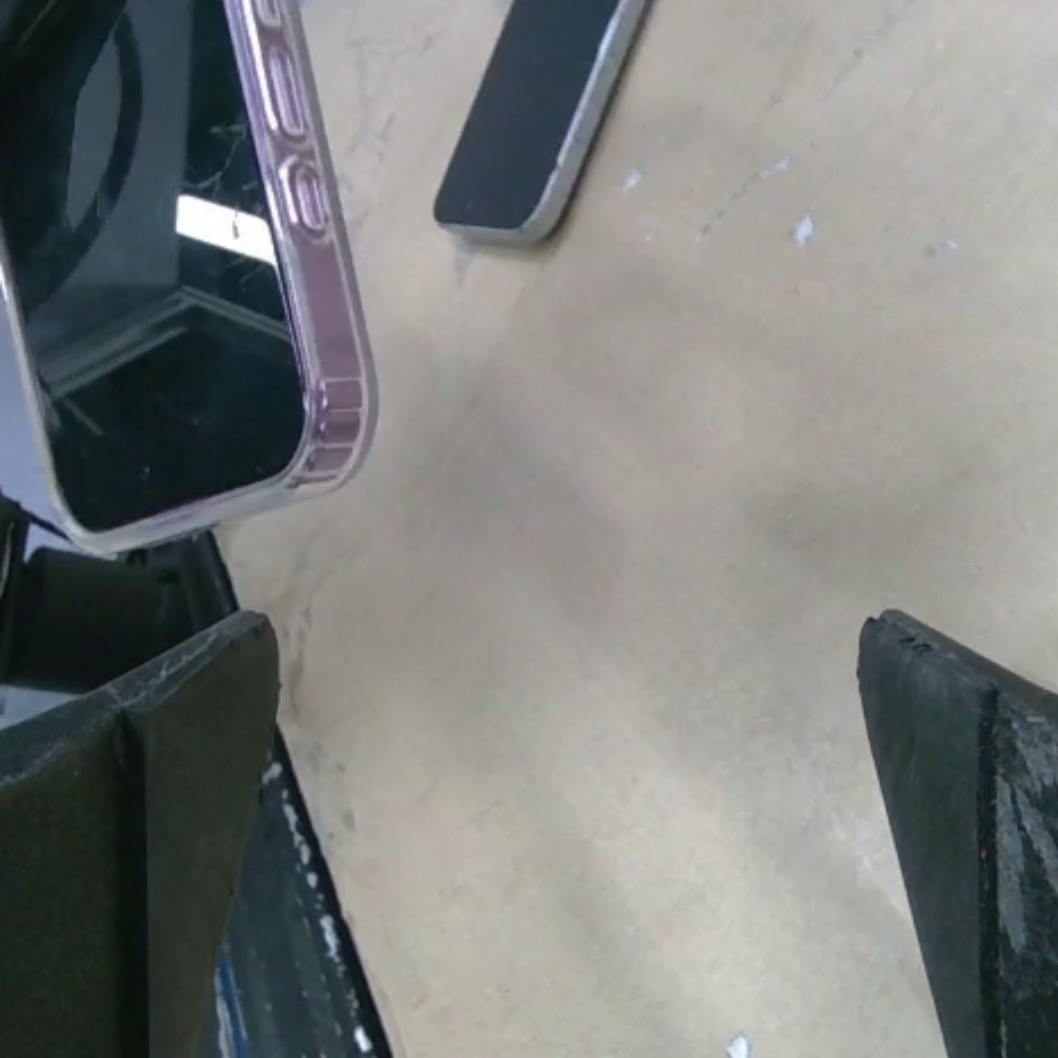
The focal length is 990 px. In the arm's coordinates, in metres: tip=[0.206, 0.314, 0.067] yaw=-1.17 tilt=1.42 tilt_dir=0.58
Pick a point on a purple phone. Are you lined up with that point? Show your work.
Purple phone: at (143, 141)
Going straight down, the gripper lands at: (808, 696)
Offset right in the picture ≈ -0.003 m
Offset up in the picture ≈ 0.055 m
Picture right, in the arm's axes = (cos(yaw), sin(yaw)) = (cos(-1.17), sin(-1.17)) = (0.390, -0.921)
Picture up, in the arm's axes = (-sin(yaw), cos(yaw)) = (0.921, 0.390)
Move = offset right * picture right + offset up * picture up = -0.003 * (0.390, -0.921) + 0.055 * (0.921, 0.390) = (0.049, 0.024) m
New position = tip + move = (0.206, 0.314) + (0.049, 0.024) = (0.255, 0.338) m
Length of the move = sqrt(0.049^2 + 0.024^2) = 0.055 m
Lined up (within 0.02 m)? 0.055 >= 0.02, so no
